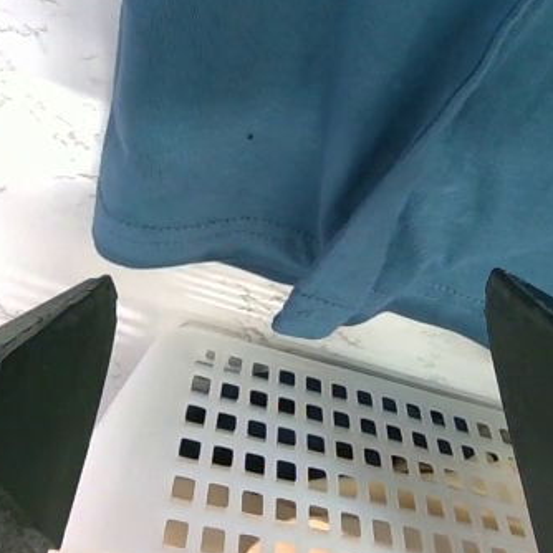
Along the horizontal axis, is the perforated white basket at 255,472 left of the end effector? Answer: Yep
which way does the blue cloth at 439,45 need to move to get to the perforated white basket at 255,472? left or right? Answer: left
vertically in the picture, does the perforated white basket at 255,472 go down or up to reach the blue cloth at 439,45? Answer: up
